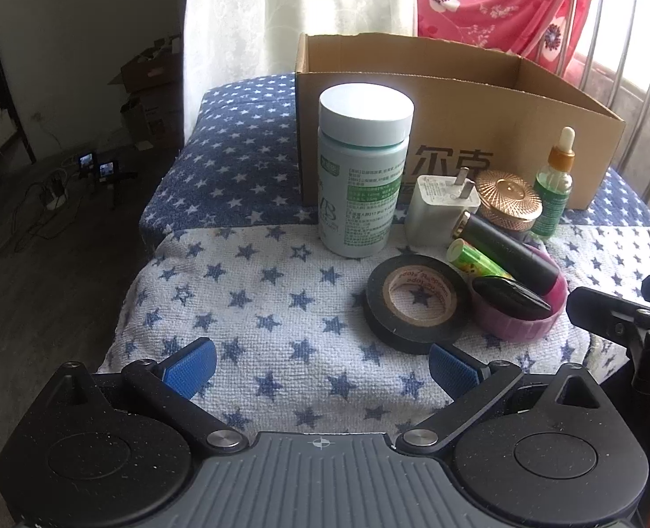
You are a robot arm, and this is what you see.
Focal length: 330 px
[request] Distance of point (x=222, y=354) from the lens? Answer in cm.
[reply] 17.8 cm
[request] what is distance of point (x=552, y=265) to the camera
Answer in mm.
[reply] 163 mm
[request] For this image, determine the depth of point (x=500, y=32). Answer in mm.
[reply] 982 mm
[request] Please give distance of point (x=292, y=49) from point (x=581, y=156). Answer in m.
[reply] 0.932 m
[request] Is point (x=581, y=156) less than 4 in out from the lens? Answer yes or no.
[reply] no
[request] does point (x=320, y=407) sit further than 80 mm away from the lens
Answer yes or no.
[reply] yes
